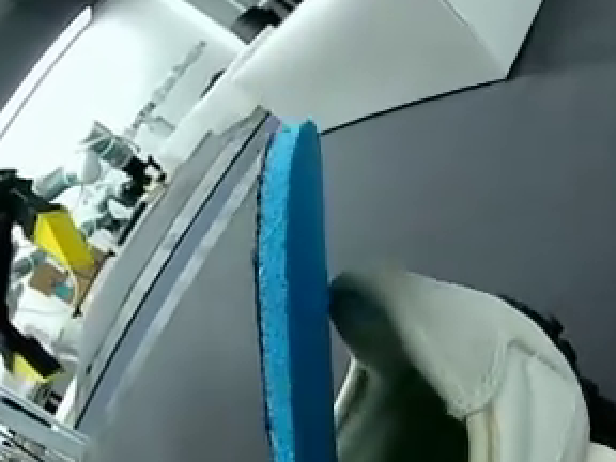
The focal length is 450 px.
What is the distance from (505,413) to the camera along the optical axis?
0.302 ft

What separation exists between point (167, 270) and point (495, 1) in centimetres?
87.8

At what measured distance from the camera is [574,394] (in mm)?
105

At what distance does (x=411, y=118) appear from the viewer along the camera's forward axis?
1.444ft

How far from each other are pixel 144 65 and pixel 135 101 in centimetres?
42.6

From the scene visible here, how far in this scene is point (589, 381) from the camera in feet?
0.502

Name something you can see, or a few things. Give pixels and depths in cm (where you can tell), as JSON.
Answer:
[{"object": "shoe", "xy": [501, 426], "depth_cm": 9.0}, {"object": "insole", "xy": [291, 341]}]

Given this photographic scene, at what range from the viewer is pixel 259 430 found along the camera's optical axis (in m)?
0.312

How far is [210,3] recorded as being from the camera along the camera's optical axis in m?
4.460

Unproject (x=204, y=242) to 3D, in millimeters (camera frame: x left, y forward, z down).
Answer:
(189, 811, 18)

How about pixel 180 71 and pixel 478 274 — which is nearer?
pixel 478 274

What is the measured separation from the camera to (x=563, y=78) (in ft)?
0.951

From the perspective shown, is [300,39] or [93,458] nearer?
[300,39]

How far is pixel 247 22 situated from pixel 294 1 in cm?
62.8

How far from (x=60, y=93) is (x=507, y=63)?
186.16 inches

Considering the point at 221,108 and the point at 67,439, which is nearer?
the point at 221,108

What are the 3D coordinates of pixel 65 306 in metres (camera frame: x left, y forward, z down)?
(2.328, 3.833, 0.614)

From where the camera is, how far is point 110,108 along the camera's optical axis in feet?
13.755
